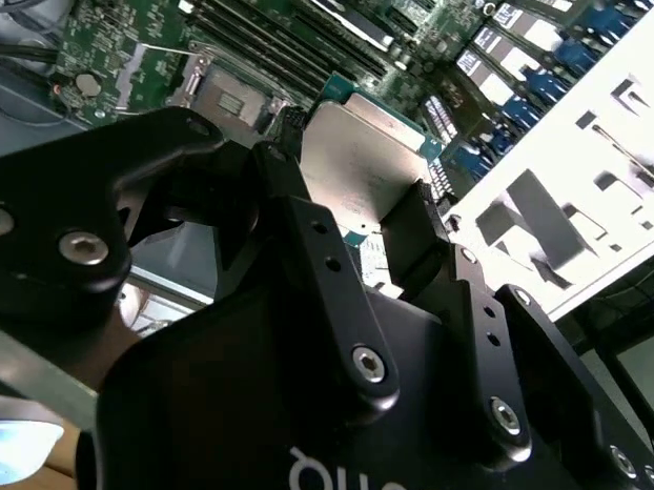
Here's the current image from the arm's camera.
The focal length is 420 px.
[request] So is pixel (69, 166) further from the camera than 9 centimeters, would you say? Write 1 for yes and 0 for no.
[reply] 0
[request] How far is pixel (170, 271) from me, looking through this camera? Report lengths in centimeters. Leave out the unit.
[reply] 31.7
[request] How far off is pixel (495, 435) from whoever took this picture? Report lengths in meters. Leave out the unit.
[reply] 0.070
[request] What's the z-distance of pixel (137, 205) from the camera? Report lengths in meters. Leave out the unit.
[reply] 0.090
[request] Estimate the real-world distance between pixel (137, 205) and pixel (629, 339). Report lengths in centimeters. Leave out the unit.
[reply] 168.1
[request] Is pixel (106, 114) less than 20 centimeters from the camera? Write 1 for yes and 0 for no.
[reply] 0
